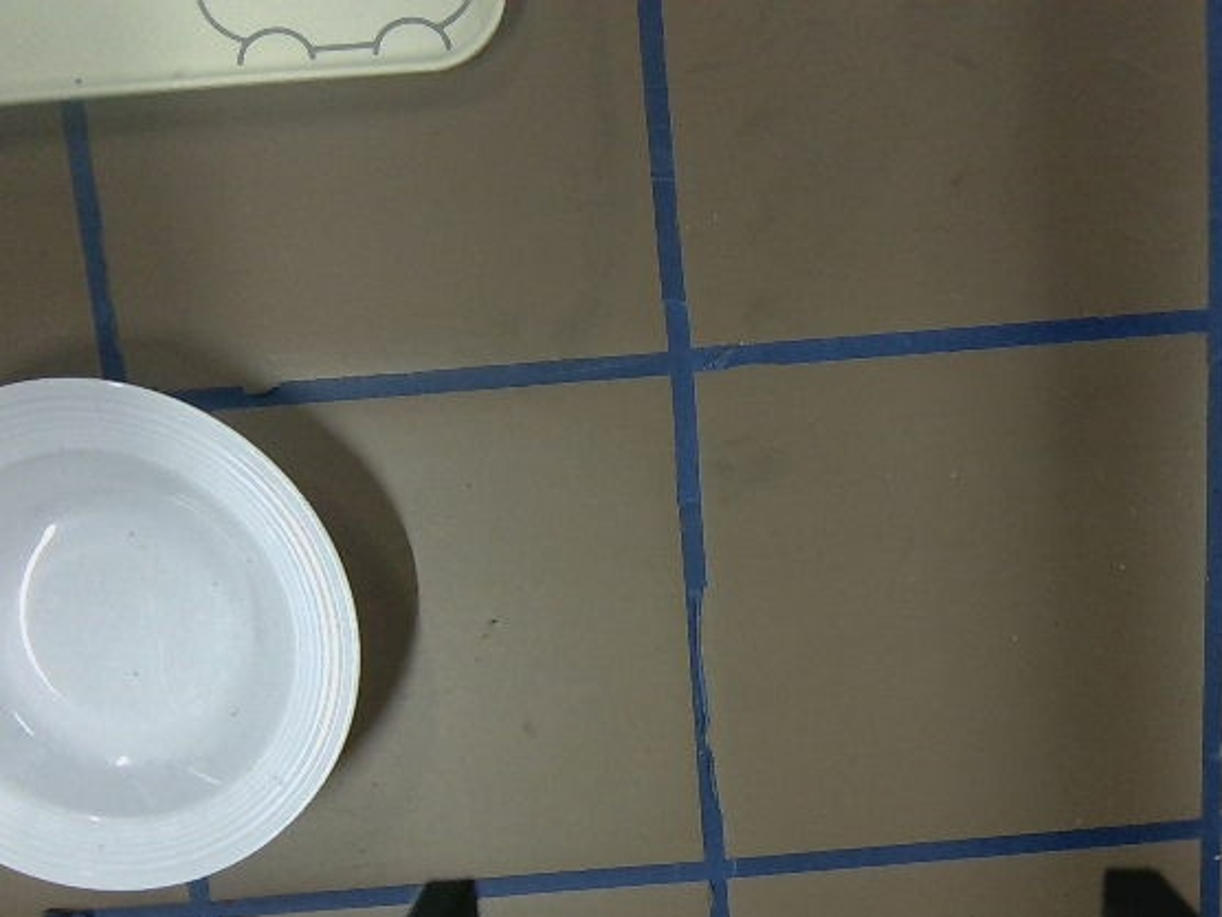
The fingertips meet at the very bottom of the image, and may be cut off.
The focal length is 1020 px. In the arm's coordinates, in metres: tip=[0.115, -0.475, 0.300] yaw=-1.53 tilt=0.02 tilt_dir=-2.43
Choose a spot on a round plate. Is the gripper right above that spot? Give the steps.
Round plate: at (179, 638)
Where the gripper would land: (728, 583)
Gap right in the picture ≈ -0.248 m
Gap up in the picture ≈ -0.020 m
Picture right, in the arm's axes = (cos(yaw), sin(yaw)) = (cos(-1.53), sin(-1.53)) = (0.041, -0.999)
Picture up, in the arm's axes = (-sin(yaw), cos(yaw)) = (0.999, 0.041)
Move = gap right · picture right + gap up · picture up = -0.248 · (0.041, -0.999) + (-0.020) · (0.999, 0.041) = (-0.030, 0.247) m
Goal = tip + move = (0.115, -0.475) + (-0.030, 0.247) = (0.085, -0.228) m
Distance to move = √((-0.030)² + 0.247²) = 0.249 m
Lined up (within 0.02 m)? 0.249 ≥ 0.02, so no
